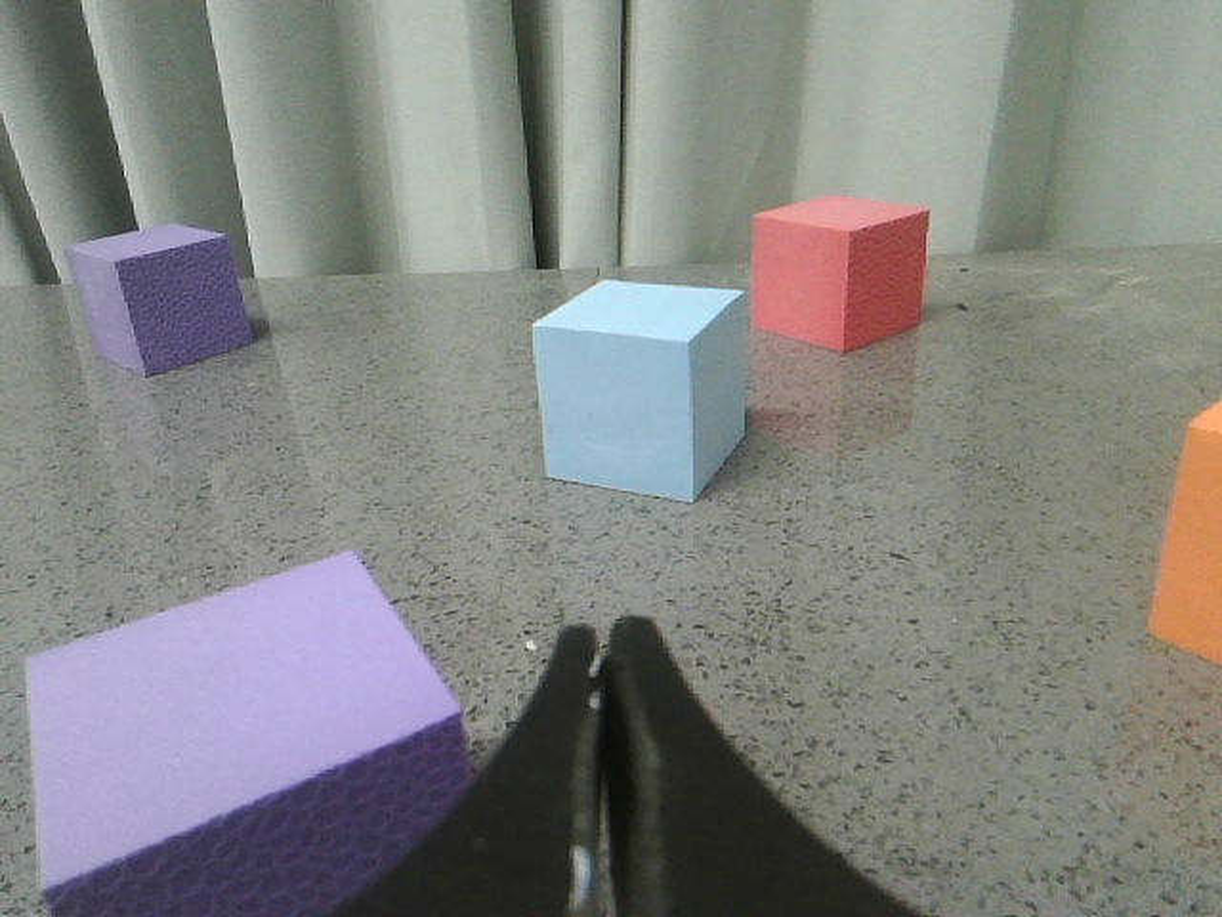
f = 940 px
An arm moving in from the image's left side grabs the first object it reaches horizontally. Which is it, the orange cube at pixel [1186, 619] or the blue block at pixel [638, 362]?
the blue block
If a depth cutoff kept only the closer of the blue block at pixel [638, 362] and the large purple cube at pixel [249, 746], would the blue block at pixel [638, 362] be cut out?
yes
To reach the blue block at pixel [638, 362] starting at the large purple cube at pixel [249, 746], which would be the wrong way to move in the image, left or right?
left
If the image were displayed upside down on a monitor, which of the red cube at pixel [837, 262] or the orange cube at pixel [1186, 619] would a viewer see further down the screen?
the red cube
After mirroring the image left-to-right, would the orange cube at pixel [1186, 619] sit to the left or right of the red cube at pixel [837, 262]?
left
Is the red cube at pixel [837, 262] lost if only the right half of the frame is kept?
no
